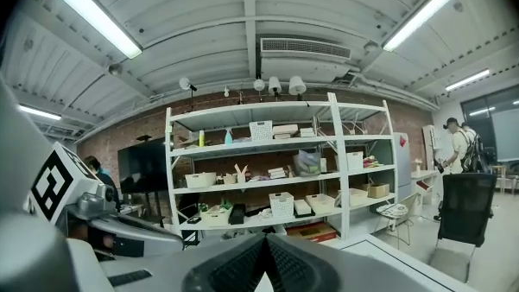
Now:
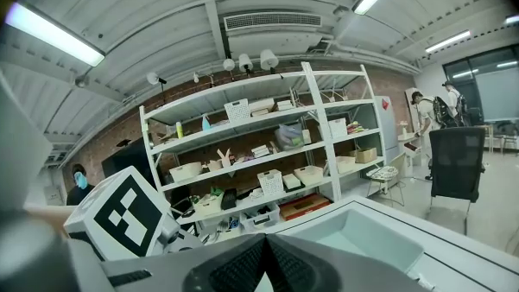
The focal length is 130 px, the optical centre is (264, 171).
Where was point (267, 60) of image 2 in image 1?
[295, 87]
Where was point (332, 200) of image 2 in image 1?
[339, 232]
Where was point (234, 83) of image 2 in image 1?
[261, 104]
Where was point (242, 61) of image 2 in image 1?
[271, 84]
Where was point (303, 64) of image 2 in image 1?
[329, 95]
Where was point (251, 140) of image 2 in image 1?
[268, 159]
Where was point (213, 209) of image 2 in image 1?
[220, 222]
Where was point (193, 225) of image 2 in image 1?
[195, 232]
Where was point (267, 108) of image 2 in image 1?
[289, 133]
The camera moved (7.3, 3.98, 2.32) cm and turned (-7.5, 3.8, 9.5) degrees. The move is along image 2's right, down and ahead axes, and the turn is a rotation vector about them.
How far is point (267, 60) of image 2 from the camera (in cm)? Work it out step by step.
In image 1: (295, 87)
Lens distortion: too large to triangulate
Depth by eye ≈ 125.0 cm
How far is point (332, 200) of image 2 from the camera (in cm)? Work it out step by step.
In image 1: (339, 232)
Lens distortion: too large to triangulate
Depth by eye ≈ 176.6 cm
